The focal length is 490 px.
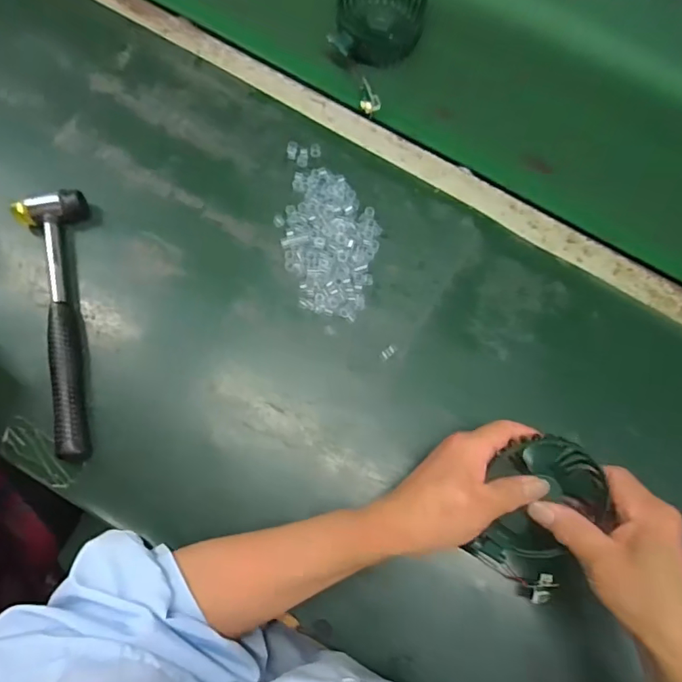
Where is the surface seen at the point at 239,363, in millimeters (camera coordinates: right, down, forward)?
(-90, 23, 441)

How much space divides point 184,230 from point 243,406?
0.580ft

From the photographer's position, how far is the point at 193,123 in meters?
0.52

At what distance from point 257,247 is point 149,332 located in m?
0.12

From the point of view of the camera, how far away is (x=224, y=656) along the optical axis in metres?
0.30

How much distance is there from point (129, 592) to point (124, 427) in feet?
0.52

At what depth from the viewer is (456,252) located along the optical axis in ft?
1.55

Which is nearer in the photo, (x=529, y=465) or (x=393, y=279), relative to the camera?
(x=529, y=465)

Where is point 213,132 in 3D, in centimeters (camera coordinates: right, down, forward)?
(-12.2, -19.4, 51.5)

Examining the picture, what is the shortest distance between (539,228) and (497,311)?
99mm

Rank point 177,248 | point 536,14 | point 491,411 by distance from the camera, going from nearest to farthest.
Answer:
point 491,411, point 177,248, point 536,14

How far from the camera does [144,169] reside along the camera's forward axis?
1.646 ft

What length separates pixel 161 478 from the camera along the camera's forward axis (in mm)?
416

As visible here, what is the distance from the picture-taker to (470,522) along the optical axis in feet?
1.01

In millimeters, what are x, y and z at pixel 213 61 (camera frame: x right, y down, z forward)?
(-125, -269, 540)

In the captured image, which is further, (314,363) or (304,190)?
(304,190)

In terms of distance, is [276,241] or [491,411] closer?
[491,411]

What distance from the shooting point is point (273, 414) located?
42.5 centimetres

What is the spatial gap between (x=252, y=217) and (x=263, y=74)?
155mm

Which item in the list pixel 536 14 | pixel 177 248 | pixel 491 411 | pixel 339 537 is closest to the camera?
pixel 339 537

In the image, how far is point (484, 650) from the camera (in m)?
0.37

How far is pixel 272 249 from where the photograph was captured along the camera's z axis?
0.47 meters
